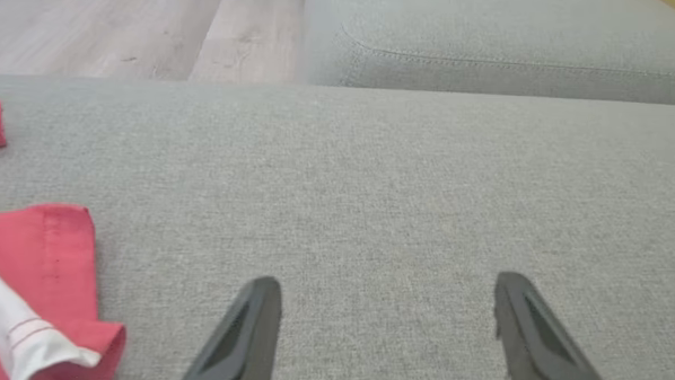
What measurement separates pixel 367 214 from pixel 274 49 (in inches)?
52.45

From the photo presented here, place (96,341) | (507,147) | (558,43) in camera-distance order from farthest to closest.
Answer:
1. (558,43)
2. (507,147)
3. (96,341)

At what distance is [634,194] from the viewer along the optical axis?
0.297 meters

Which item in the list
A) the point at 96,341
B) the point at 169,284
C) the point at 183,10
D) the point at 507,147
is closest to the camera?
the point at 96,341

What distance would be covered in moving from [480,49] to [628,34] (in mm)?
211

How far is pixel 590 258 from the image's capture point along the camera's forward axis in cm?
24.8

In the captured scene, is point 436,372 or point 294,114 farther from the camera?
point 294,114

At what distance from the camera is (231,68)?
4.609 ft

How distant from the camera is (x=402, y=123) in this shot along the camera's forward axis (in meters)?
0.363

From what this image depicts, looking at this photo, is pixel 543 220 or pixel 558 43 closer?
pixel 543 220

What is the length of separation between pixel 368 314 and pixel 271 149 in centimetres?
13.7

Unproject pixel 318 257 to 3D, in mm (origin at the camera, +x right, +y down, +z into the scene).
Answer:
(-8, 30, 242)

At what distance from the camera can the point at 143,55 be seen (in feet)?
4.653

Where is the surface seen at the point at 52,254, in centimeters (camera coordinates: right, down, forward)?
(-11.0, 2.5, 22.1)

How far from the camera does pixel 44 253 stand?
0.221 meters

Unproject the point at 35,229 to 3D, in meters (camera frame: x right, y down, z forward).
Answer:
(-0.120, 0.016, 0.229)

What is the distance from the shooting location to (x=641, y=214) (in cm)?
28.0

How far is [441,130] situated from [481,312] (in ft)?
0.540

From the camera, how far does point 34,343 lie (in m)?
0.152

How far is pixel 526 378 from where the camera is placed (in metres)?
0.080

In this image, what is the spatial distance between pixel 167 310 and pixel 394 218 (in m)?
0.112

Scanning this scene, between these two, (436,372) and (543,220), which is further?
(543,220)

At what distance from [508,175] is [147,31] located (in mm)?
1447
